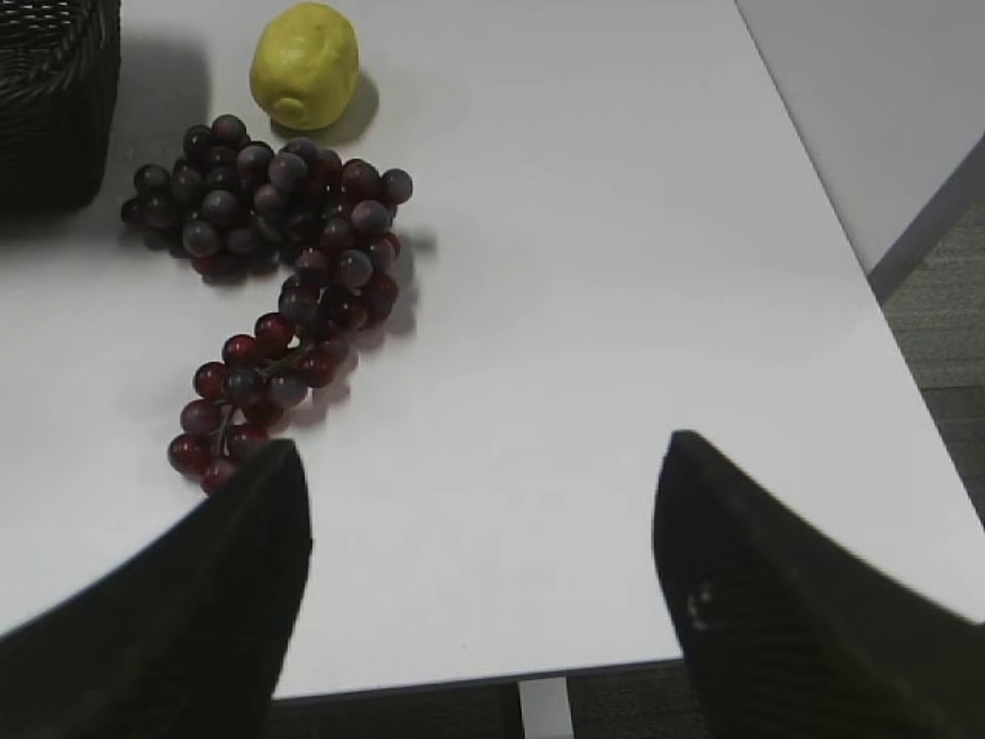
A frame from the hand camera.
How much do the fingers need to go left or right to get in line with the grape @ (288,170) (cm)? left: 10.5cm
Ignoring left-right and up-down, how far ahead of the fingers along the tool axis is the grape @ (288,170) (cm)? 32.7cm
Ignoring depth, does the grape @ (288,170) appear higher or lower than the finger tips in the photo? higher
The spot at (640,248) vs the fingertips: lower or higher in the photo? higher
